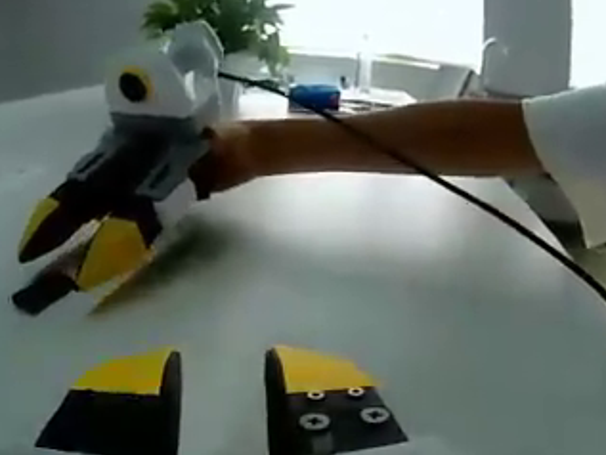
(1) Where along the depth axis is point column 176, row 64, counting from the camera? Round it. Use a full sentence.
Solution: The z-distance from the camera to point column 176, row 64 is 24 centimeters.
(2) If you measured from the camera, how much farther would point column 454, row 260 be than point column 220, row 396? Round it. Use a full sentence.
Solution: Taking point column 220, row 396 as the reference, point column 454, row 260 is farther away by 14 centimeters.
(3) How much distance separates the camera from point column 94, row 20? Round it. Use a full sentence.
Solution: Point column 94, row 20 sits 224 centimeters from the camera.
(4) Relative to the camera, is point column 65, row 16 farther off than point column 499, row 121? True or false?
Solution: True.
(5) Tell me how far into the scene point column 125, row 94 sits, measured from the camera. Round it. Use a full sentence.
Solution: The camera sees point column 125, row 94 at a depth of 25 centimeters.
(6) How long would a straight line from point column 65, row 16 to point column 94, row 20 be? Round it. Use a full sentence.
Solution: Taking depth into account, point column 65, row 16 and point column 94, row 20 are 27 centimeters apart.
